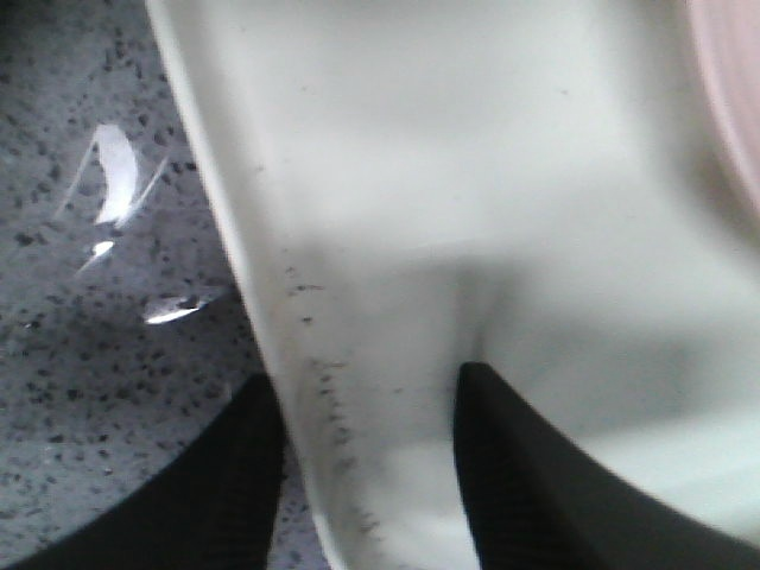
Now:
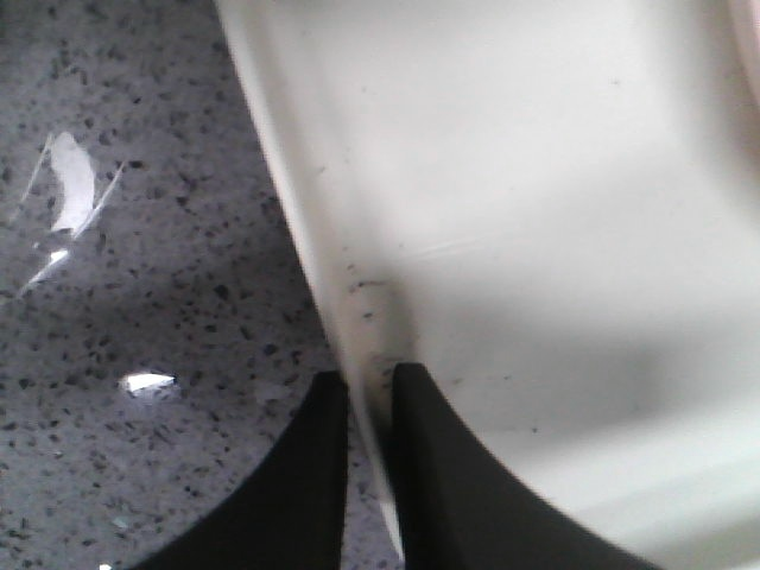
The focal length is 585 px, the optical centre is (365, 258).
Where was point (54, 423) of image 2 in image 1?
[103, 438]
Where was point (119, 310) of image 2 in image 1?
[173, 322]
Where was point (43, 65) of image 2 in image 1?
[95, 56]
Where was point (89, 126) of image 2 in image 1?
[143, 124]
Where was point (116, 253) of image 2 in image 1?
[172, 261]
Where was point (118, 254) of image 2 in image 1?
[173, 262]
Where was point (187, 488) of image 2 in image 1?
hidden
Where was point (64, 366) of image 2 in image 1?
[115, 378]
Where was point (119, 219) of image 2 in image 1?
[175, 224]
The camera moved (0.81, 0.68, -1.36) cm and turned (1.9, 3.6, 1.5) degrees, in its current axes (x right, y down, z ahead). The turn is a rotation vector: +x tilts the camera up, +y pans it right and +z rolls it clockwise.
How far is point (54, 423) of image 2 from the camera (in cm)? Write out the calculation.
In image 1: (103, 438)
Lens distortion: small
Corrected for the turn = (103, 438) rotated by (-1.9, -3.6, -1.5) degrees = (60, 473)
Shift in y = 473 - 423 = 50 px
Pixels from centre = 473 - 258 = 215 px
Depth = (focal length * move down - pixels from centre * move ahead) / shift = (585 * 0.68 - 215 * (-1.36)) / 50 = (397.8 - (-292.4)) / 50 = 690.2 / 50 = 13.8 cm
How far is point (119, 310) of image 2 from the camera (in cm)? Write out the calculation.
In image 1: (173, 322)
Lens distortion: small
Corrected for the turn = (173, 322) rotated by (-1.9, -3.6, -1.5) degrees = (132, 349)
Shift in y = 349 - 310 = 39 px
Pixels from centre = 349 - 258 = 91 px
Depth = (focal length * move down - pixels from centre * move ahead) / shift = (585 * 0.68 - 91 * (-1.36)) / 39 = (397.8 - (-123.76)) / 39 = 521.56 / 39 = 13.4 cm
